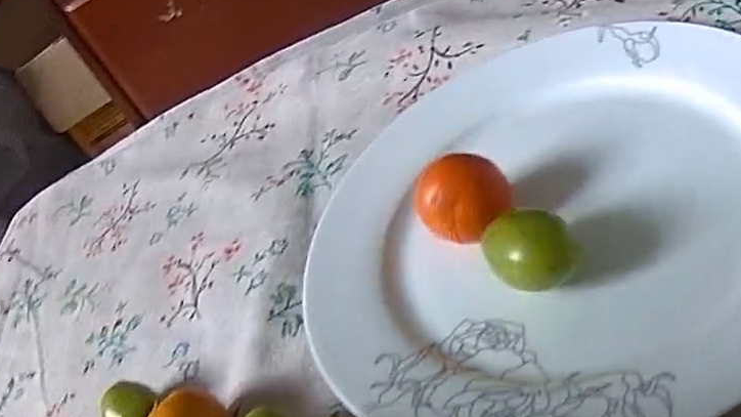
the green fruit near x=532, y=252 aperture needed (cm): 2.8
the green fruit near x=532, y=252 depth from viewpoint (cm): 23.5
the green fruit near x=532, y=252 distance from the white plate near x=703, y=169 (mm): 74
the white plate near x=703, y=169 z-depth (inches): 10.0
